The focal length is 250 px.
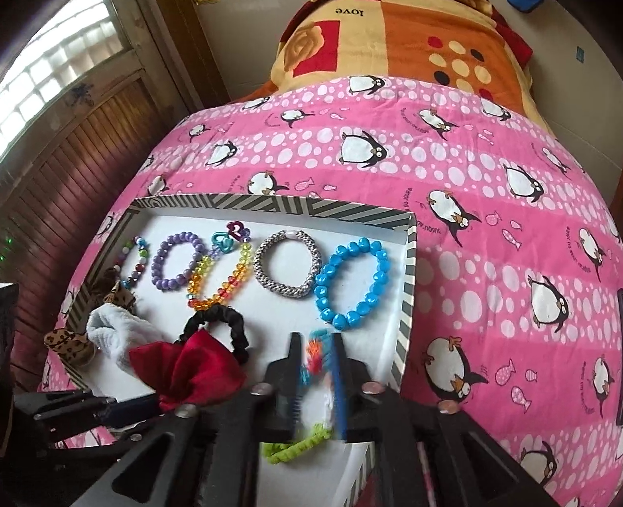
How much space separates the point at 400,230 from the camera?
0.174m

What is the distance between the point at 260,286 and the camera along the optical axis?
0.188 metres

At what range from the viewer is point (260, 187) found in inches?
10.25

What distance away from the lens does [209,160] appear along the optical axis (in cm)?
31.6

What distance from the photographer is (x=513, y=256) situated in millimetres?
162

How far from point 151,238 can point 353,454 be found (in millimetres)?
297

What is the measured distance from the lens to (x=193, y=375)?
0.431ft

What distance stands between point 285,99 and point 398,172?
9.22 inches

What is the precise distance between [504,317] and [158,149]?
1.819 ft

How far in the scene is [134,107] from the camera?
40.7cm

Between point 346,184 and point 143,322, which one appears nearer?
point 143,322

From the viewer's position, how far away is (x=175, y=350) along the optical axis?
0.139 metres

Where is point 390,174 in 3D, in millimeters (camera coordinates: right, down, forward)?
(80, -82, 234)

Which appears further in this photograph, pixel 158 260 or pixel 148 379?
pixel 158 260

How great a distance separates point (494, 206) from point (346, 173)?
156mm

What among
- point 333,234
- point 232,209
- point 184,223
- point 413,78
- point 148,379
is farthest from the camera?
point 413,78

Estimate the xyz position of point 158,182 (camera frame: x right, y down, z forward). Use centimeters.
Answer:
(-23.4, -11.6, 31.5)
